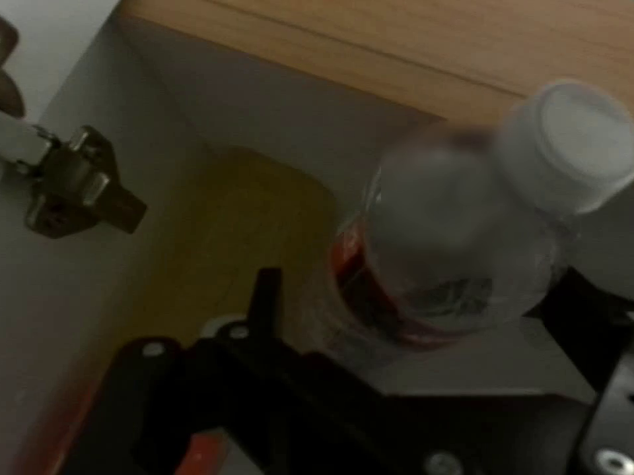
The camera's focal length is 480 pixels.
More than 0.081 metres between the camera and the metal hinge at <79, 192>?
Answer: Yep
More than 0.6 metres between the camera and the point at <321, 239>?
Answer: Nope
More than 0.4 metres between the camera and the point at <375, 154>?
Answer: Nope
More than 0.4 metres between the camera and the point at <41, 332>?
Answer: Nope
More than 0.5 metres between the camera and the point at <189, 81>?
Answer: Nope
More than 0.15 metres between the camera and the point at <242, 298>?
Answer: Yep
